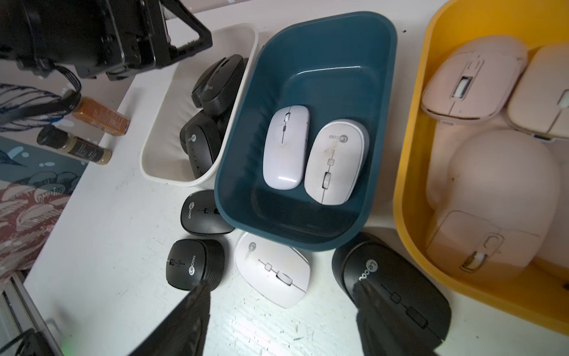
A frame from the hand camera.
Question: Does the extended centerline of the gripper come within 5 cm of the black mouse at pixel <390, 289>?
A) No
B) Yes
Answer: A

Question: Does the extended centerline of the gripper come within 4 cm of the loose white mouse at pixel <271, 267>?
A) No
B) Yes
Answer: A

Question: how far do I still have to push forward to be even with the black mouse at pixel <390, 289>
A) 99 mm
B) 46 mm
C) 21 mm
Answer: B

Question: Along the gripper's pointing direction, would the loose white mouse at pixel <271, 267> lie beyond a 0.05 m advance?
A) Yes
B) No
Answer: A

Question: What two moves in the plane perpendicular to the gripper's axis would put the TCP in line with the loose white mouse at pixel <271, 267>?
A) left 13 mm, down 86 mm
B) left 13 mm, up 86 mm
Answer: A

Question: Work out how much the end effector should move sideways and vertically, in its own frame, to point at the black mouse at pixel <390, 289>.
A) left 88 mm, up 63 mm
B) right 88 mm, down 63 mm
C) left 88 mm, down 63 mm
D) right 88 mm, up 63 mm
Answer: B

